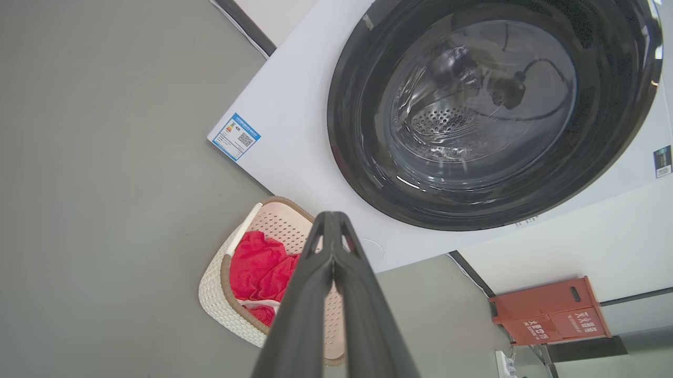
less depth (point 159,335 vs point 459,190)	Point 159,335
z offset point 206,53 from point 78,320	428 millimeters
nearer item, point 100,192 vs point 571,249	Point 100,192
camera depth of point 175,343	415 millimeters
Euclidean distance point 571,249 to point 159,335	1925 millimeters
